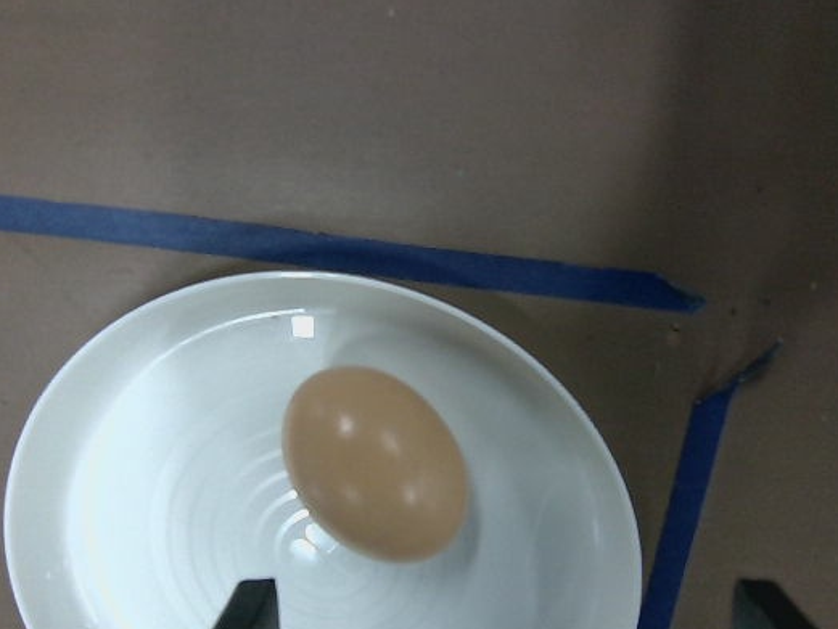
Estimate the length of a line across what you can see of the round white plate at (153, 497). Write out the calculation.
Actual size ≈ 17.6 cm
Opposite edges: (7, 507), (631, 507)
Size in pixels = 631 - 7 = 624 px
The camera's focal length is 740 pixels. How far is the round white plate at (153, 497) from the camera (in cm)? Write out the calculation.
Depth = focal length * actual size / size in pixels = 740 * 17.6 / 624 = 20.9 cm
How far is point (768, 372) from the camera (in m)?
0.21
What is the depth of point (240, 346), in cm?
20.5
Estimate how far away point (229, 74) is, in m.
0.19
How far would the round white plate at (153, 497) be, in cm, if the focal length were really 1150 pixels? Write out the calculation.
Depth = focal length * actual size / size in pixels = 1150 * 17.6 / 624 = 32.4 cm
